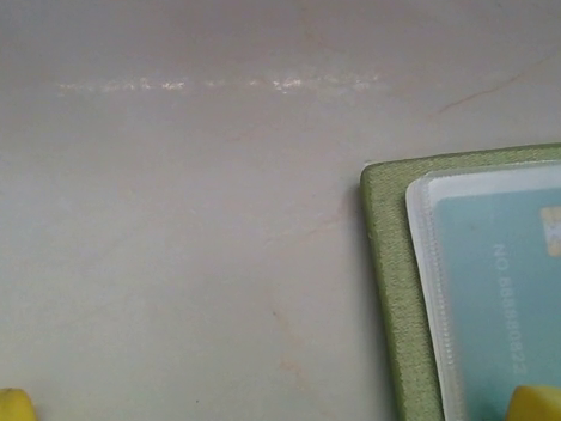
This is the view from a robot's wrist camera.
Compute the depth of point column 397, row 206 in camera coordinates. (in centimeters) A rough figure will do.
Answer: ~11 cm
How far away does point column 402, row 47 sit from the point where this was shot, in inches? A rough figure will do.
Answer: ~5 in
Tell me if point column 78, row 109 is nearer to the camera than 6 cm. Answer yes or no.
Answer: no
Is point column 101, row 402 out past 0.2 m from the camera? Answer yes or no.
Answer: no
